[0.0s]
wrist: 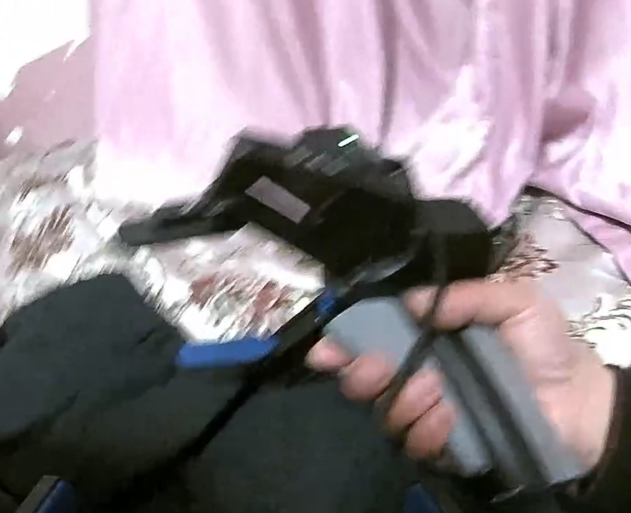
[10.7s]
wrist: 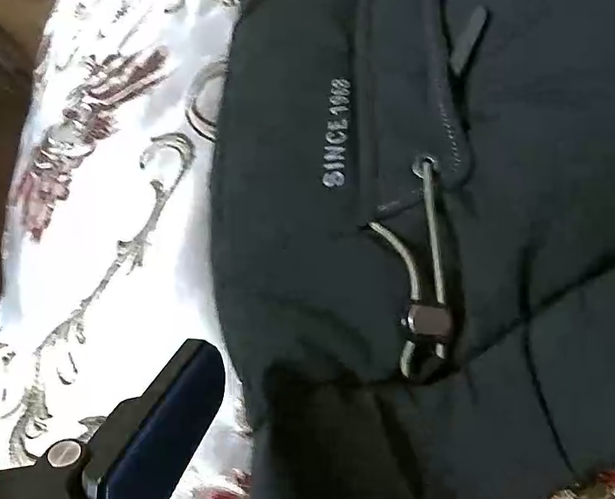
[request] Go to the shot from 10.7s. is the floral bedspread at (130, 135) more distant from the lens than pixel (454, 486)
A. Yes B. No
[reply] A. Yes
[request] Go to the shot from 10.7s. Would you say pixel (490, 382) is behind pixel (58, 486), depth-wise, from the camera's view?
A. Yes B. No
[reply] A. Yes
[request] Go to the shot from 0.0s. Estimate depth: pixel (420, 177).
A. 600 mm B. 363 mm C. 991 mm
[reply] A. 600 mm
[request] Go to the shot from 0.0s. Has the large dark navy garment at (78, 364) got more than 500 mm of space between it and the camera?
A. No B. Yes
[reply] A. No
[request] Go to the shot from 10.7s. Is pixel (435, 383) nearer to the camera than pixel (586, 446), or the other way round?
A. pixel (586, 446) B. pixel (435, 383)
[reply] A. pixel (586, 446)
